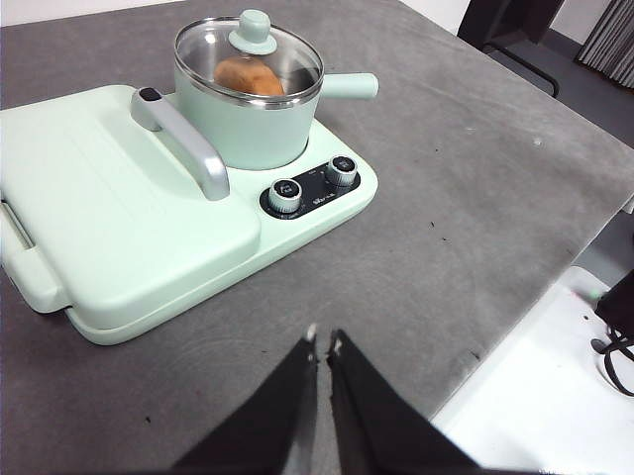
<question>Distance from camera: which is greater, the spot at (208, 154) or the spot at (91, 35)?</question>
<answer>the spot at (91, 35)</answer>
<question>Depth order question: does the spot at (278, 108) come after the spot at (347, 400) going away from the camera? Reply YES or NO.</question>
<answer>YES</answer>
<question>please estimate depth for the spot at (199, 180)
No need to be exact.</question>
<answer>42 cm</answer>
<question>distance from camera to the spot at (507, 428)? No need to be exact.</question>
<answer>43 cm</answer>
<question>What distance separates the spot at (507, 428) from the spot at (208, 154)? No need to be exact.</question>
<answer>38 cm</answer>
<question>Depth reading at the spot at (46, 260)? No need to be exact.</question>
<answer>34 cm</answer>
